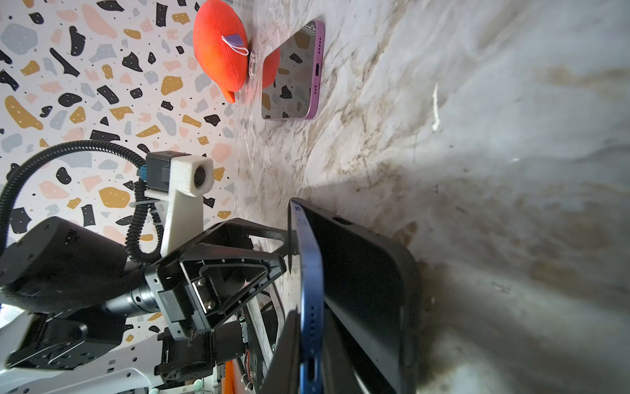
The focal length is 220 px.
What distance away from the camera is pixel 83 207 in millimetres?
569

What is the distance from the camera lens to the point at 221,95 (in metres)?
0.67

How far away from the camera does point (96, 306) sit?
0.730 feet

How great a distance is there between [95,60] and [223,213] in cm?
47.4

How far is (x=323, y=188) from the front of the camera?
0.18m

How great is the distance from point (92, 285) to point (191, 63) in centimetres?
62.6

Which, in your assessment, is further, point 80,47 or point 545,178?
point 80,47

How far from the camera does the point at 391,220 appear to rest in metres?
0.12

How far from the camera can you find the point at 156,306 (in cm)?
21.3

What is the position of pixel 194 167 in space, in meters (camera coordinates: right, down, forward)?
(-0.099, -0.022, 0.188)

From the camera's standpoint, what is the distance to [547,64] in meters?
0.06

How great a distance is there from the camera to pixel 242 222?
0.789 ft

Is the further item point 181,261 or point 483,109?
point 181,261

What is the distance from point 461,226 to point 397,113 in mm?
58

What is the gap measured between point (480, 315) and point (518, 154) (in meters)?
0.05

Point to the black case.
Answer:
(368,290)

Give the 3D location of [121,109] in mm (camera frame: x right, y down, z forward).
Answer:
(-493, -210, 573)

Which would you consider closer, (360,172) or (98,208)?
(360,172)
